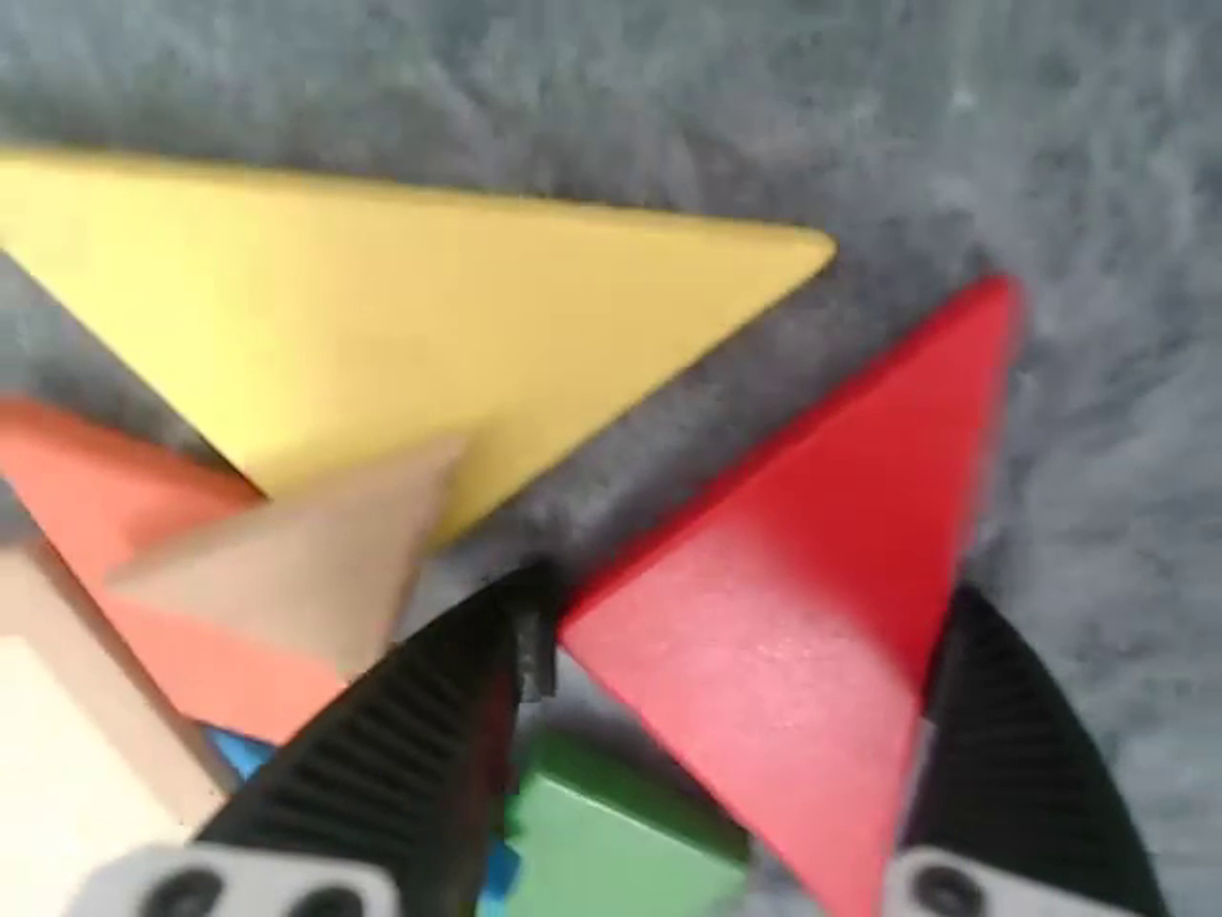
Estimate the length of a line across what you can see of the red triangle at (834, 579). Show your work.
Actual size ≈ 3.7 cm
Endpoints: (653, 539), (946, 605)
Size in pixels = √((946 - 653)² + (605 - 539)²) = 300 px
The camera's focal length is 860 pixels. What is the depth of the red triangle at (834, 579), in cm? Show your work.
Distance from the camera = focal length · actual size / size in pixels = 860 · 3.7 / 300 = 10.6 cm
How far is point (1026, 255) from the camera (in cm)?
9.2
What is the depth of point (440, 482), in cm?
10.0
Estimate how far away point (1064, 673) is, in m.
0.115
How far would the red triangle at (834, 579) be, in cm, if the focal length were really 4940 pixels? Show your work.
Distance from the camera = focal length · actual size / size in pixels = 4940 · 3.7 / 300 = 60.9 cm
